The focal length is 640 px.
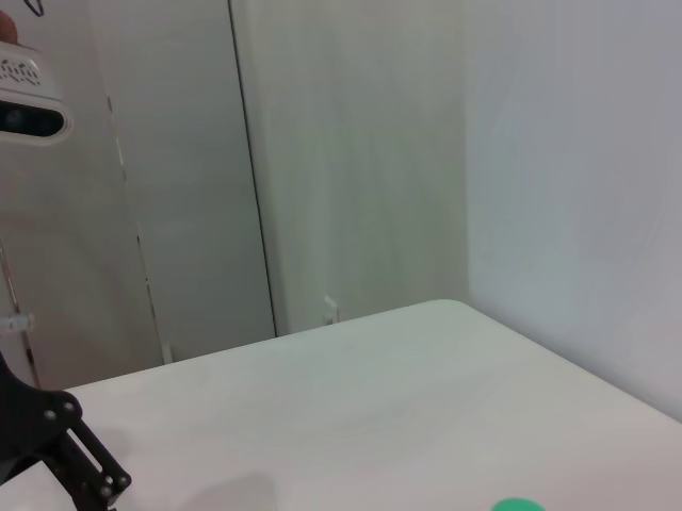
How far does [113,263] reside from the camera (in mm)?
2058

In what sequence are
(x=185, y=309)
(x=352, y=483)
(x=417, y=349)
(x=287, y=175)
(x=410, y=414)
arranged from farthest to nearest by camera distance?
(x=185, y=309) → (x=287, y=175) → (x=417, y=349) → (x=410, y=414) → (x=352, y=483)

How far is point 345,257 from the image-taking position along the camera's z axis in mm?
1529

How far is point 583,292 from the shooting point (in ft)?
2.01

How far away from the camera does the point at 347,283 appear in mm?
1559

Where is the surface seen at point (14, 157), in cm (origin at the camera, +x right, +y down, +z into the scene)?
(-96.6, -28.9, 188.7)

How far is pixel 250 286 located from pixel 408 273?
107.2cm

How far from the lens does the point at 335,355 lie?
0.69 meters

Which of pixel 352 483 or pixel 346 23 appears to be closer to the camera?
pixel 352 483

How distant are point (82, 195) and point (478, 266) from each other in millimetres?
1559

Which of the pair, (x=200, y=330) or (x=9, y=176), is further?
(x=200, y=330)

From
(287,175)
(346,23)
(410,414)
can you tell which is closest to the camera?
(410,414)

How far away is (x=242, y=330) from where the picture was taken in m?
2.25

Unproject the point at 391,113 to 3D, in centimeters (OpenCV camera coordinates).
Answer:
(8.0, -26.4, 118.6)

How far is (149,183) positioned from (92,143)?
0.20 m

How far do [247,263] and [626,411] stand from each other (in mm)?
1745

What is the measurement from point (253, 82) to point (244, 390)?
56.54 inches

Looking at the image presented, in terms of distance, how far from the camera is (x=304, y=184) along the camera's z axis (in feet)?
5.53

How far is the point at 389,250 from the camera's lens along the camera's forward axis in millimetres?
1309

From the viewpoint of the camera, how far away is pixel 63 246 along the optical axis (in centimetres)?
199.5

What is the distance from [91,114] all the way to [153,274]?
52.7 centimetres

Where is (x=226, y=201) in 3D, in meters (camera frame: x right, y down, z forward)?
(-0.398, -0.180, 2.112)

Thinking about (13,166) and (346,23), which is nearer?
(346,23)
